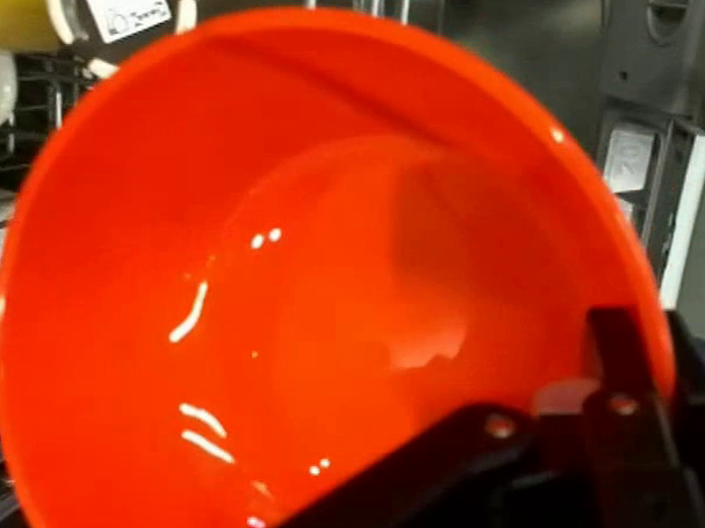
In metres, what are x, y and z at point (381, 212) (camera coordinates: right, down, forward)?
(0.007, -0.012, 0.196)

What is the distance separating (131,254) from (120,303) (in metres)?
0.012

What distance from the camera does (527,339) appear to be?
18.5cm

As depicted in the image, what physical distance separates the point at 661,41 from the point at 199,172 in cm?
29.7

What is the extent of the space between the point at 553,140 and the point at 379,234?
64 millimetres

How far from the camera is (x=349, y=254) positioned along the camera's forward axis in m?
0.202

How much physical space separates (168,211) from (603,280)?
0.098m

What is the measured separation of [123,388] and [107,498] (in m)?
0.025

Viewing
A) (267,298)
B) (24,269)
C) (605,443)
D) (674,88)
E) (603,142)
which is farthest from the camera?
(603,142)

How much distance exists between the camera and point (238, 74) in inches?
6.79

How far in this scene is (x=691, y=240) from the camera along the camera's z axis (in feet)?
1.207

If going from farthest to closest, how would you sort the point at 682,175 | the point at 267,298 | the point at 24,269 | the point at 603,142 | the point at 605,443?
the point at 603,142, the point at 682,175, the point at 267,298, the point at 24,269, the point at 605,443

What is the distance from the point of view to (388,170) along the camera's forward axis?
193 millimetres

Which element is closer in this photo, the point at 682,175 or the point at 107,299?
the point at 107,299

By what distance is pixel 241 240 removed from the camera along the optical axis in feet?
0.690

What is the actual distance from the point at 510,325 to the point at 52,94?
1.222 feet

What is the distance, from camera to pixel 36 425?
187mm

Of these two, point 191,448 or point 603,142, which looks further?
point 603,142

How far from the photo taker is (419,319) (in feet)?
0.649

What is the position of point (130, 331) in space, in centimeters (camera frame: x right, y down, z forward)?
(-5.0, 1.6, 20.7)

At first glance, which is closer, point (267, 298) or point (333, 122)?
point (333, 122)

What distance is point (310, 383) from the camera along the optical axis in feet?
0.690

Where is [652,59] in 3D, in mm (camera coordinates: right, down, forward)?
(151, -104, 416)
